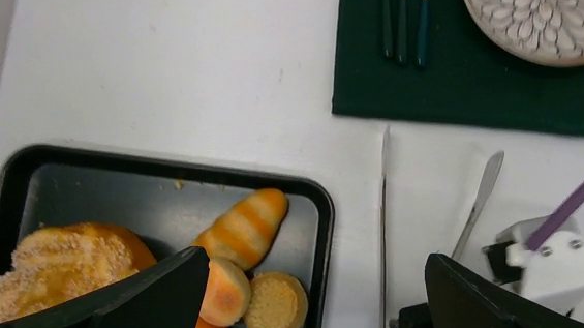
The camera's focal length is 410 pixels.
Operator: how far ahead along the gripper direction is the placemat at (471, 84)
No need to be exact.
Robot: 31 centimeters.
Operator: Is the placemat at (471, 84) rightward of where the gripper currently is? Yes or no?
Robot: Yes.
